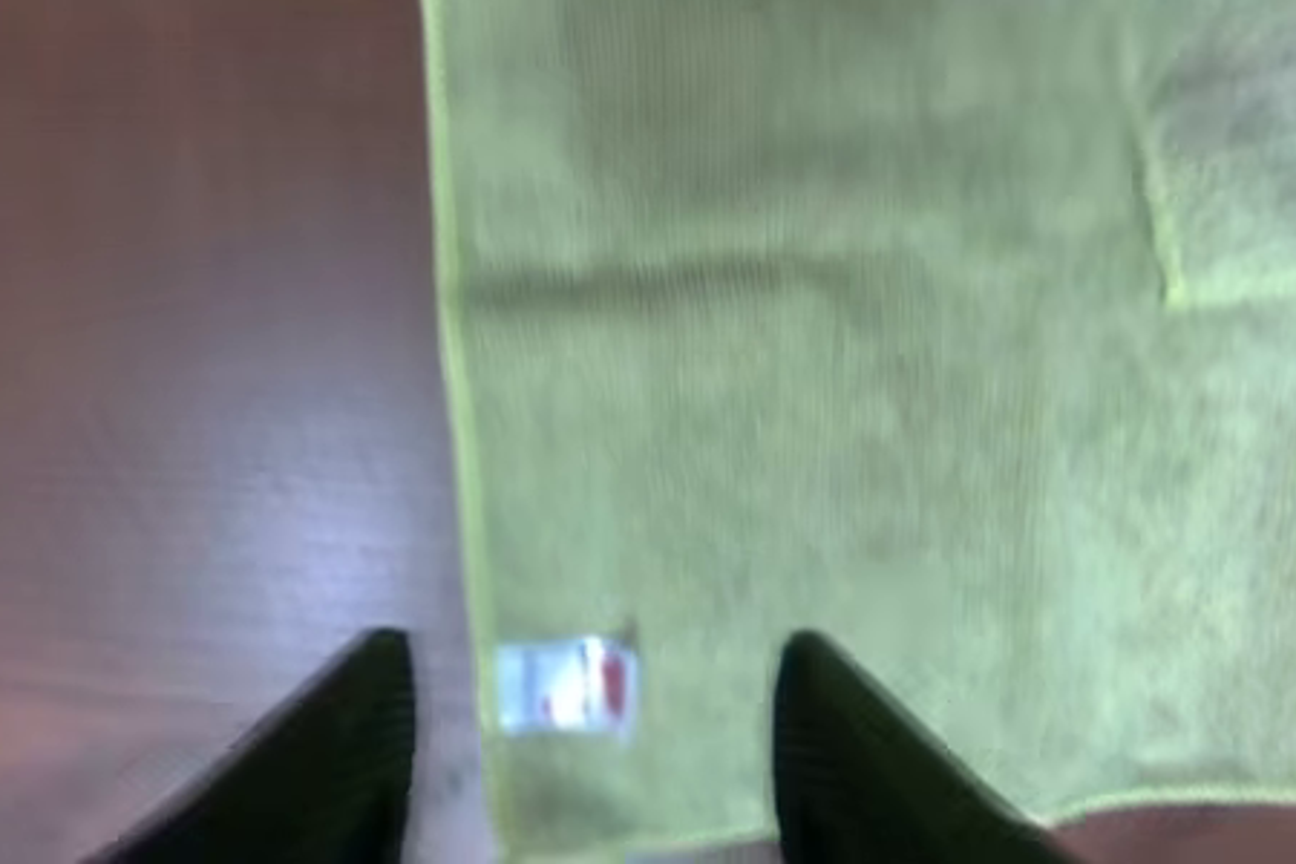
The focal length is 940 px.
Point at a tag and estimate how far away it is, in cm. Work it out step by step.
Position in the image: (565, 686)
Edges: (496, 686), (637, 686)
Size in the image = 637 - 496 = 141 px
Physical size ≈ 3.5 cm
Distance from the camera = focal length × physical size / size in the image = 940 × 3.5 / 141 = 23.3 cm
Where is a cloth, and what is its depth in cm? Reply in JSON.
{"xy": [871, 257], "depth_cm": 21.3}
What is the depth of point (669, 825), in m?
0.234
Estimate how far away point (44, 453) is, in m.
0.217
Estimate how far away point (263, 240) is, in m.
0.208
